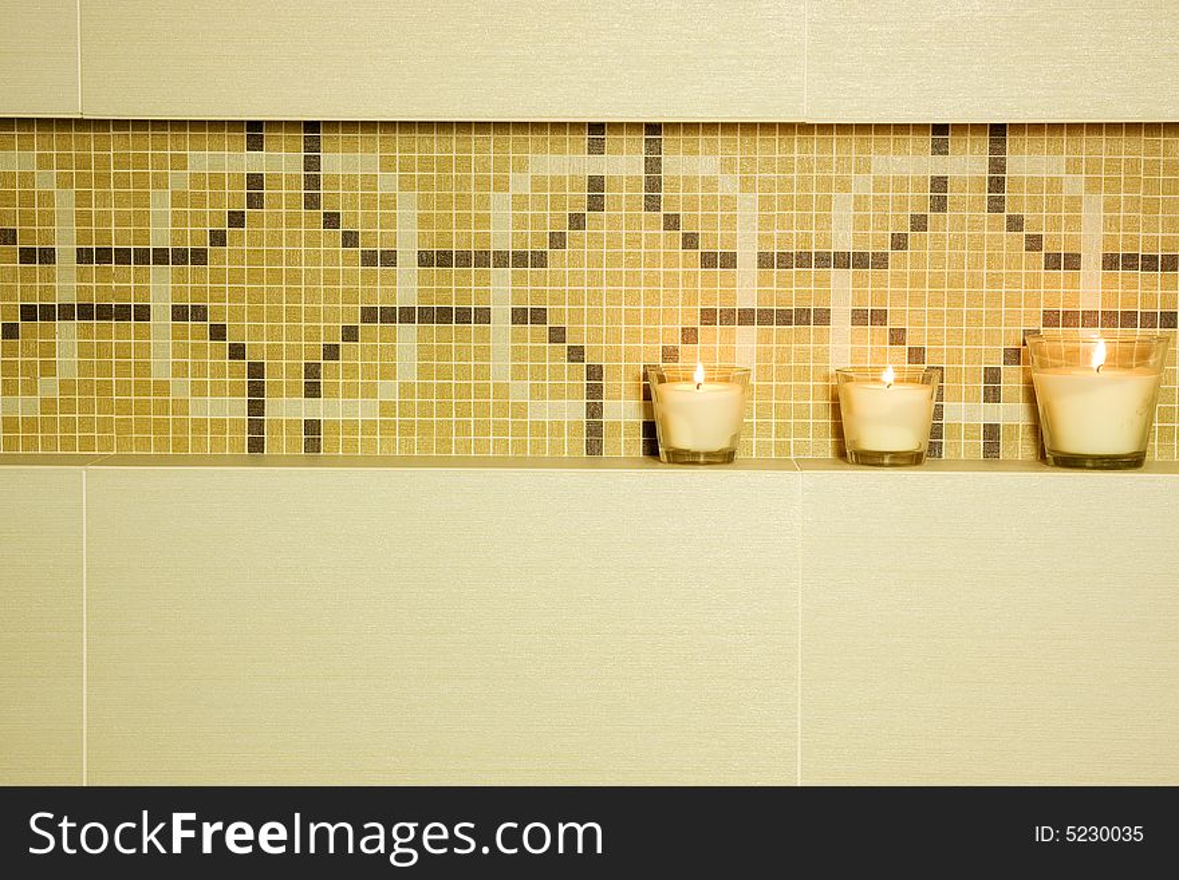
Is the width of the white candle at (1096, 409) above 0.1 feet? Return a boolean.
True
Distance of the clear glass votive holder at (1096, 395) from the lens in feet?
4.3 feet.
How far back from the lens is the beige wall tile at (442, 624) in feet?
4.2 feet.
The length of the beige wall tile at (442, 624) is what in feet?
1.5 feet.
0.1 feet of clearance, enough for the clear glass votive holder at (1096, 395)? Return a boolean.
False
